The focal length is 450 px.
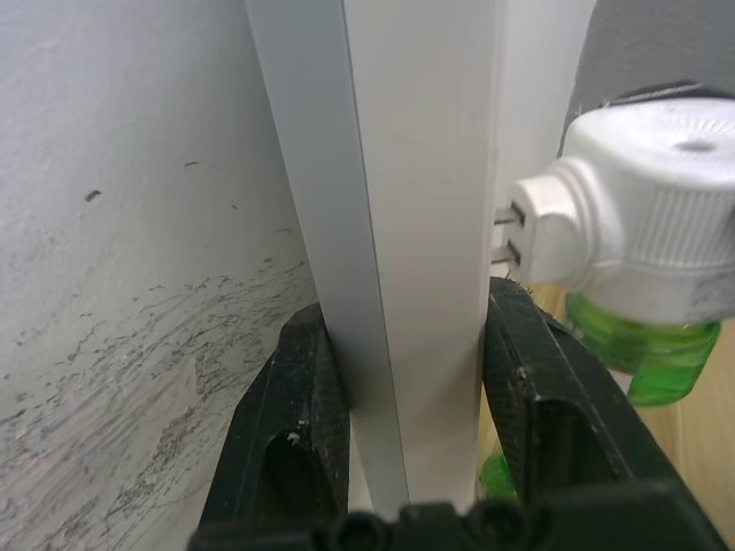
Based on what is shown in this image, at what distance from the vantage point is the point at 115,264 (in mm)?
89

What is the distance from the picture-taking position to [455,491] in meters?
0.106

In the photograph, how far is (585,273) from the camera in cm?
9.9

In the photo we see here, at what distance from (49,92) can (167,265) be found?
40mm

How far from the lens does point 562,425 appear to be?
6.2 centimetres

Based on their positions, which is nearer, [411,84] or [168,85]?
[411,84]

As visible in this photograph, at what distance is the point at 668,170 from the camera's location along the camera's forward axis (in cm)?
8.3

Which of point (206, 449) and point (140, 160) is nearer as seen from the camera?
point (140, 160)

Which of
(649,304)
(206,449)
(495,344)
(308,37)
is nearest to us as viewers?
(308,37)

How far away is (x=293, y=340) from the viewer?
0.080m

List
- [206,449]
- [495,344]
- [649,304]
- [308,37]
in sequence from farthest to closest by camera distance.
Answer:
[206,449] → [649,304] → [495,344] → [308,37]

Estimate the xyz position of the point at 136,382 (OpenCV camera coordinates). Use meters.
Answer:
(-0.053, 0.024, 0.102)

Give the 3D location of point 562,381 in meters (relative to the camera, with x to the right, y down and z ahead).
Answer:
(0.027, 0.015, 0.062)

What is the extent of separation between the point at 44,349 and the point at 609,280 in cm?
11.4

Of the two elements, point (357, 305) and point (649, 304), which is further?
point (649, 304)

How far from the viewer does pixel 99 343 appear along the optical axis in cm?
9.1

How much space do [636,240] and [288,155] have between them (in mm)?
71

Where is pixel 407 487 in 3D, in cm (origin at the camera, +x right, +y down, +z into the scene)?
(0.9, 4.7, 10.1)

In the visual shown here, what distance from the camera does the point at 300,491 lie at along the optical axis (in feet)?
0.219

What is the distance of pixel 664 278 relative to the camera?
0.302 ft

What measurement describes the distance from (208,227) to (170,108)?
0.028 metres

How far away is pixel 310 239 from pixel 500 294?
0.035 meters

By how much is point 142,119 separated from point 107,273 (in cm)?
3.1
